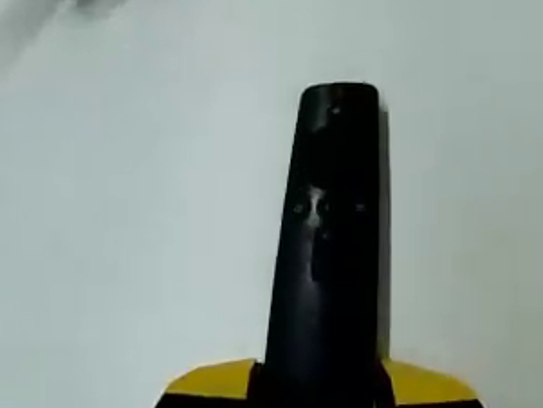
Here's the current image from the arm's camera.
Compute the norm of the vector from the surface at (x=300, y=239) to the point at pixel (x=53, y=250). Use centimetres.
My estimate is 14.5 cm.
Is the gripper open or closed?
Open, fingers apart.
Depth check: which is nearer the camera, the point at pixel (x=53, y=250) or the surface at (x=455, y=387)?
The surface at (x=455, y=387) is closest.
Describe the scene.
A long, dark object with small buttons lies on a plain, pale surface. Two yellow and black gripper fingers are visible at the bottom, on either side of it. A blurry grey patch shows in the top left corner.
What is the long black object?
It looks like a remote control.
